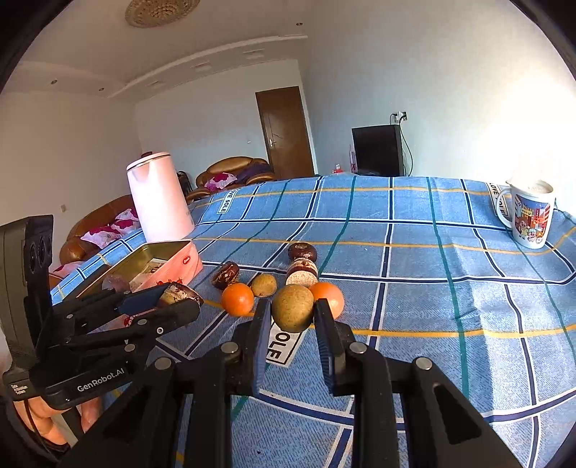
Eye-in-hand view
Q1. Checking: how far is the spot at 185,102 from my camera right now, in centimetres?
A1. Its depth is about 333 cm.

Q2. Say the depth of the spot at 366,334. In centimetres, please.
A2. About 17 cm.

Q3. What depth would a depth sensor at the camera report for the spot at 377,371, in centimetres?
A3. Roughly 6 cm from the viewpoint.

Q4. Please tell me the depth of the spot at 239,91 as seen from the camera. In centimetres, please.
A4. It's 347 cm away.

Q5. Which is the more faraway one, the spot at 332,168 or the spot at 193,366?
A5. The farther one is the spot at 332,168.

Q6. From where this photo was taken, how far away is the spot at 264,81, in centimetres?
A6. Roughly 346 cm.

